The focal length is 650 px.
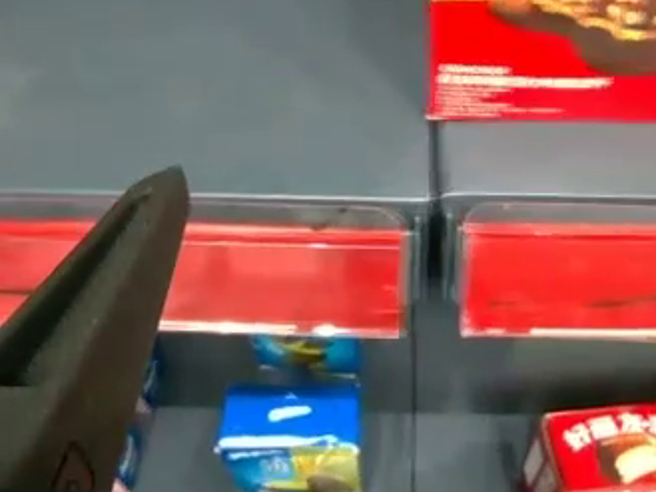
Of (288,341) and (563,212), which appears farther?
(288,341)

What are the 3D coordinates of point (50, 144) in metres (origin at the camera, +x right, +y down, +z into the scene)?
(-0.096, -0.036, 0.236)

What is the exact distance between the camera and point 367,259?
207mm

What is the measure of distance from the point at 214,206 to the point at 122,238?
0.11 meters

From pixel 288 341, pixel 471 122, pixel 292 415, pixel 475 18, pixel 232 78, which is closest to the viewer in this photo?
pixel 475 18

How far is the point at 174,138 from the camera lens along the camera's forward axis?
0.23 m

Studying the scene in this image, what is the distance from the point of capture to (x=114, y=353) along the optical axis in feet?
0.31

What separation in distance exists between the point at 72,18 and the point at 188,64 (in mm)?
63

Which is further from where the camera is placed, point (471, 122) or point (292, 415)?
point (292, 415)

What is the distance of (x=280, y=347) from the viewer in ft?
1.88

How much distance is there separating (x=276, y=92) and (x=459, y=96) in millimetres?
69

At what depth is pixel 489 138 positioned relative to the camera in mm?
216

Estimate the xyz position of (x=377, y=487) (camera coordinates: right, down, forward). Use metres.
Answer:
(0.043, 0.201, 0.554)

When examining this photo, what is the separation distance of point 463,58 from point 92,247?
0.461 feet

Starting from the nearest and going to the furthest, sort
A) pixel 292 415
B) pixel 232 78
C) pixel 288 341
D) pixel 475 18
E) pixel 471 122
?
pixel 475 18, pixel 471 122, pixel 232 78, pixel 292 415, pixel 288 341

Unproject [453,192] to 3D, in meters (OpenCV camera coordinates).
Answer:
(0.040, -0.017, 0.205)

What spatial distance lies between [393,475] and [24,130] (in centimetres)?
42.8

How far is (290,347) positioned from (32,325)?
0.49m

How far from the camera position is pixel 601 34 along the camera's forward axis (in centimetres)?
18.8

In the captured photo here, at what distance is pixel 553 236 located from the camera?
19.5 centimetres

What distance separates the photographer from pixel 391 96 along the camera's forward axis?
9.20 inches

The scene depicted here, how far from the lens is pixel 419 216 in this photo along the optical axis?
0.21 m

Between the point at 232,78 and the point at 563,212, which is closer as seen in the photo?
the point at 563,212
